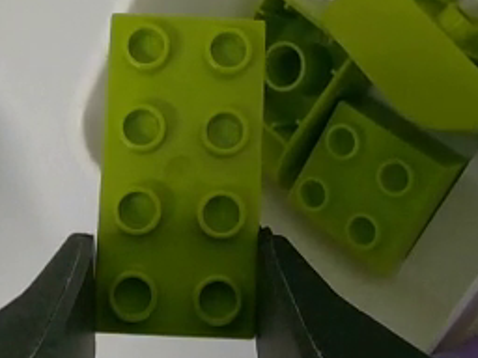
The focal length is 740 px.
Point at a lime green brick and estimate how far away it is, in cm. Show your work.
Pixel: (182, 178)
Edge pixels: (173, 334), (188, 18)
Size in the image = √((188 − 173)² + (334 − 18)²) = 316 px
True size ≈ 6.2 cm
Depth = focal length × true size / size in the image = 740 × 6.2 / 316 = 14.5 cm
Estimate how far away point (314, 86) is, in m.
0.191
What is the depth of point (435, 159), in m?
0.174
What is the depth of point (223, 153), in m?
0.144
